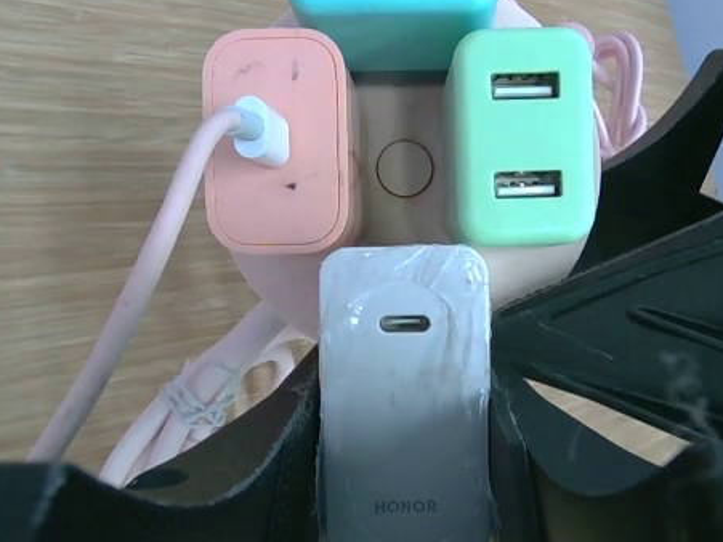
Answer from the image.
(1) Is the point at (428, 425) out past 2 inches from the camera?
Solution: yes
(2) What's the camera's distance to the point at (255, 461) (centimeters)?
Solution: 8.5 centimeters
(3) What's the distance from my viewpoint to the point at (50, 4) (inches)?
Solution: 10.7 inches
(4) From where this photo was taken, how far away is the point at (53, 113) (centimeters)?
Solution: 26.2 centimeters
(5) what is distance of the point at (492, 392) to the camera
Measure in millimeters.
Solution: 113 millimeters
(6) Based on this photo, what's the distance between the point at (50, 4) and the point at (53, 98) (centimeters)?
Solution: 4.2 centimeters
